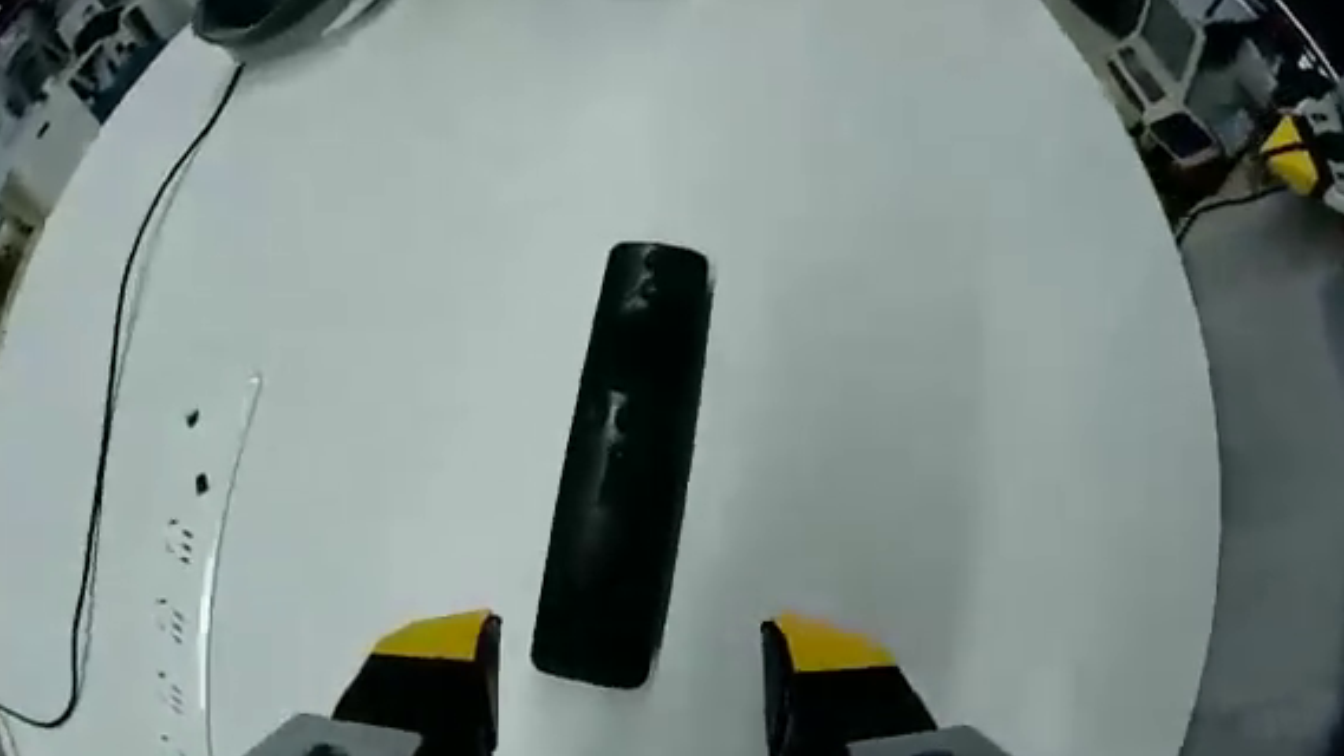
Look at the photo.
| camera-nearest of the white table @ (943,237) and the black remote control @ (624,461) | the black remote control |
